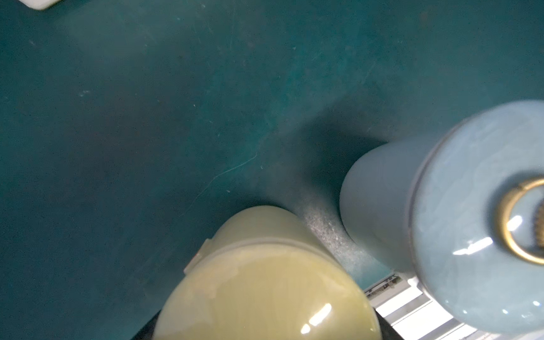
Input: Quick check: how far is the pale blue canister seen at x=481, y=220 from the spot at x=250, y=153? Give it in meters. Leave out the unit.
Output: 0.12
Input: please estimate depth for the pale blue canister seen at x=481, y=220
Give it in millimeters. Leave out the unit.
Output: 66
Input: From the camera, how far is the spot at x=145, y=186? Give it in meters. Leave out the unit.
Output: 0.15
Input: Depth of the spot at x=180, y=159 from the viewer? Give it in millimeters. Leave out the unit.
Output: 154
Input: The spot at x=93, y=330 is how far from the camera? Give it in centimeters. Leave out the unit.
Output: 15
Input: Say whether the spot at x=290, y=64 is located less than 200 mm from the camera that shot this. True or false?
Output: True
